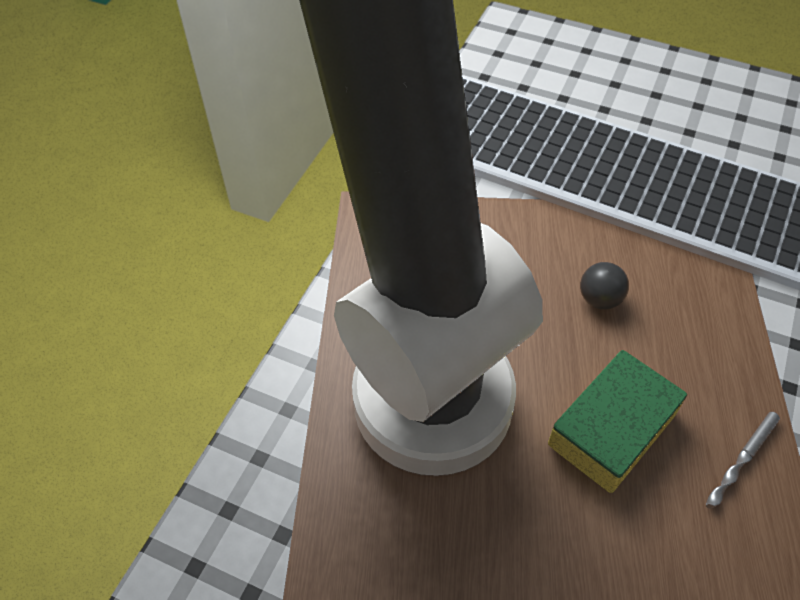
What's the distance to the ball at 604,285 from the camera position?
(A) 17.8cm
(B) 34.8cm
(C) 132.6cm
(D) 67.9cm
Answer:
D
Please report the distance between the lens and the surface at 231,293.
(A) 1499.5cm
(B) 177.7cm
(C) 361.7cm
(D) 736.5cm
Answer:
B
I want to know how far the keyboard at 637,181 is from the camera.
(A) 78.4cm
(B) 37.8cm
(C) 162.5cm
Answer:
A
Depth of the surface at 343,347 from the viewer?
(A) 104.2cm
(B) 68.8cm
(C) 45.4cm
Answer:
B
Depth to the sponge at 616,420, please.
(A) 21.8cm
(B) 60.6cm
(C) 100.9cm
(D) 36.4cm
Answer:
B
In this picture, how far from the camera is the surface at 471,84?
(A) 87.4cm
(B) 45.1cm
Answer:
A
Range to the surface at 546,174?
(A) 79.3cm
(B) 42.4cm
Answer:
A
Is the surface at 205,167 located more distant from the camera compared to the surface at 685,158?
(A) Yes
(B) No
Answer:
A
